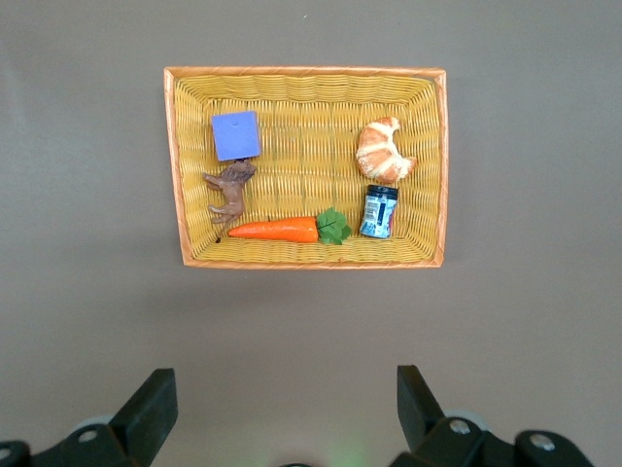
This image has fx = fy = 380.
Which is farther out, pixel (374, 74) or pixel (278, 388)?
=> Pixel (278, 388) is the more distant one.
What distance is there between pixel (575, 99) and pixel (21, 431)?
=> About 1100 mm apart.
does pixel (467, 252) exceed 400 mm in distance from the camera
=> Yes
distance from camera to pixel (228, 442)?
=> Approximately 682 mm.
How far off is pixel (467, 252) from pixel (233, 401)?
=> roughly 483 mm
